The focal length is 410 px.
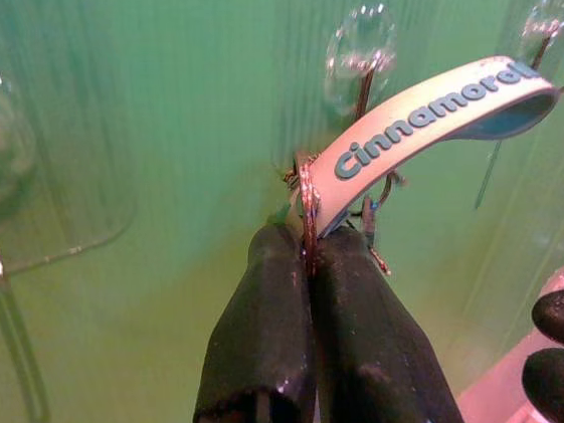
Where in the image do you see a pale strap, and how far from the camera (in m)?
(428, 117), 0.085 m

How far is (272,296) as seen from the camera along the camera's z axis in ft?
0.217

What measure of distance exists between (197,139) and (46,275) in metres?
0.046

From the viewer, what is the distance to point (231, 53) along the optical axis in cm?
9.0

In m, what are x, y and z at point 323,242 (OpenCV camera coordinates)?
(0.009, 0.007, 0.092)

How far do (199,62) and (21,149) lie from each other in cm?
3.9

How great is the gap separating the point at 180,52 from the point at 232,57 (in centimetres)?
1.3

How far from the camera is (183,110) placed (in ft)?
0.293

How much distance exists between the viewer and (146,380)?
12.2 centimetres

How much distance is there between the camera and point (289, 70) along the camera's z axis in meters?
0.100

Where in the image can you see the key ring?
(307, 201)

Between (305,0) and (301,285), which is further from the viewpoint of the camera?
(305,0)

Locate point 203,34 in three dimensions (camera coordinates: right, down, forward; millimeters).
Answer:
(-16, -37, 84)

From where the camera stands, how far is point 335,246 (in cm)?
8.6

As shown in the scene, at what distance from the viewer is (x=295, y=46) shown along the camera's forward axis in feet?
0.323

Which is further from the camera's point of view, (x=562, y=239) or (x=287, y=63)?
(x=562, y=239)

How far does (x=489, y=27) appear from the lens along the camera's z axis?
0.139 m

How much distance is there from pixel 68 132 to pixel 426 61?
10.7 cm

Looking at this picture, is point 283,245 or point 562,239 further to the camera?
point 562,239
